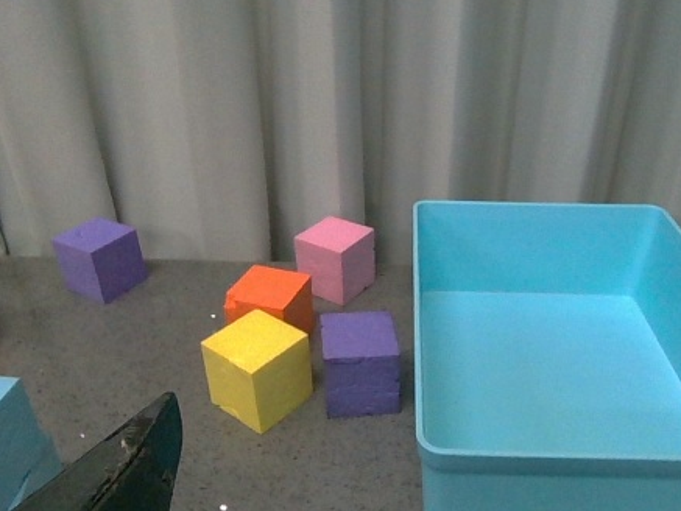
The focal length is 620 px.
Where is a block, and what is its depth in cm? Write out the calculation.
Location: (256, 360)
Endpoints: (227, 326), (292, 410)
Apparent size = sqrt((292 - 227)**2 + (410 - 326)**2) = 106 px
Real size ~ 8.3 cm
Depth = focal length * real size / apparent size = 620 * 8.3 / 106 = 48.5 cm
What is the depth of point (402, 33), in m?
0.63
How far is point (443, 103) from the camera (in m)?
0.63
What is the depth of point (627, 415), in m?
0.49
